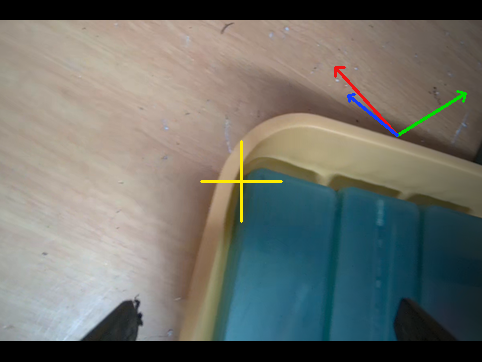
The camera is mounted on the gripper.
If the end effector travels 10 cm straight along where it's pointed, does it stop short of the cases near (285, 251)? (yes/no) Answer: no
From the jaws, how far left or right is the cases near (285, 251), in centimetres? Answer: 1.7 cm to the right
